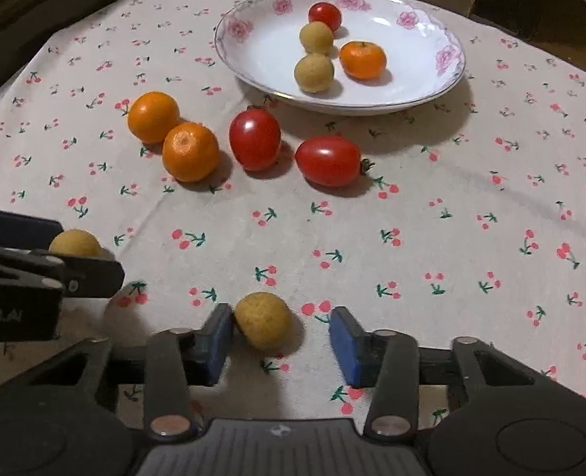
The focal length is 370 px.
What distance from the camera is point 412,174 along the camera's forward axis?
0.219m

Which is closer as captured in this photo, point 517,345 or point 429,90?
point 517,345

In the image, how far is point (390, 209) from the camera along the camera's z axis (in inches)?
8.15

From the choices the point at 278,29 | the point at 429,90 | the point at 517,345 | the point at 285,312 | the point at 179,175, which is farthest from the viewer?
the point at 278,29

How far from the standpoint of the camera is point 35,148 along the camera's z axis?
233 mm

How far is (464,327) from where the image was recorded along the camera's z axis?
17.2 cm

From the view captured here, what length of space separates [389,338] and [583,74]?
1.296 feet

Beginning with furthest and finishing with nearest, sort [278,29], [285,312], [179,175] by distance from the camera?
[278,29] > [179,175] > [285,312]

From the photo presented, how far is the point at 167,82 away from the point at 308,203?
6.17 inches

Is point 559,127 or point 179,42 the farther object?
point 179,42

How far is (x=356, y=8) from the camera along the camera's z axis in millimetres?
295

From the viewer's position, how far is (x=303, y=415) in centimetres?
15.4

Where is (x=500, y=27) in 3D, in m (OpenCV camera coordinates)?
(0.595, -0.587, 0.823)

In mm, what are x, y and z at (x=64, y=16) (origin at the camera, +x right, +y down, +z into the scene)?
(-253, -245, 306)

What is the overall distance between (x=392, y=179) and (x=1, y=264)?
0.203m

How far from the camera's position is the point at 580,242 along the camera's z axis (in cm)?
19.0

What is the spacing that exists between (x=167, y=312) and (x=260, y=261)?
0.054 metres

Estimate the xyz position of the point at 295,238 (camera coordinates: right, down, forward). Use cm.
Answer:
(0.1, 0.0, 19.9)

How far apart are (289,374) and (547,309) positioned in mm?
146

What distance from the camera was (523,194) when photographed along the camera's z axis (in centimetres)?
21.0

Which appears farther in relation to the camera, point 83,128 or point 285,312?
point 83,128

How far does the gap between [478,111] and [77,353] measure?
0.289 m

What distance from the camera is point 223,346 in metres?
0.118
